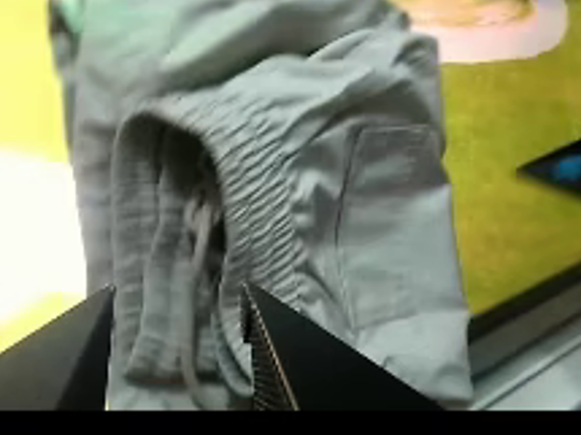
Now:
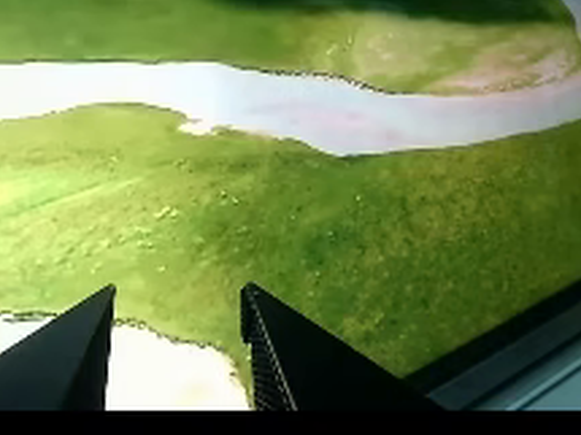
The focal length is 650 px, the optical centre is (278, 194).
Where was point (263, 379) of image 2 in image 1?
on the gripper
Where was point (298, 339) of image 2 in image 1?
on the gripper
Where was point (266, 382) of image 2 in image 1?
on the gripper
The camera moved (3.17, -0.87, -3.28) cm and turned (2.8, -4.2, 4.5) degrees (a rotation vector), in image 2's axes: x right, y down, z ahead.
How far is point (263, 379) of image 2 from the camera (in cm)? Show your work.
Match in image 1: it moves with the camera, so can't triangulate
Depth by eye ~ 14.2 cm
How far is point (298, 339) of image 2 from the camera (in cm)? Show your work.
Match in image 1: it moves with the camera, so can't triangulate
Depth by eye ~ 12.8 cm
